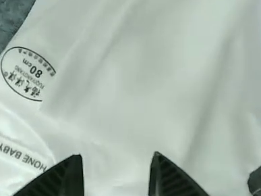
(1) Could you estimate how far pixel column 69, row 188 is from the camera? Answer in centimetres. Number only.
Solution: 11
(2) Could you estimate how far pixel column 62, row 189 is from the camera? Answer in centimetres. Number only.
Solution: 11
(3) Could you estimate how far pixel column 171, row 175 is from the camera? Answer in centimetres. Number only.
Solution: 12
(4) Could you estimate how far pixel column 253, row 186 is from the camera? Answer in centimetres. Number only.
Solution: 20
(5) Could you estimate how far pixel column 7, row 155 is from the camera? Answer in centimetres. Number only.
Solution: 17
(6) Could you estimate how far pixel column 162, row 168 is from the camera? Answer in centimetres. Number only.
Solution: 12
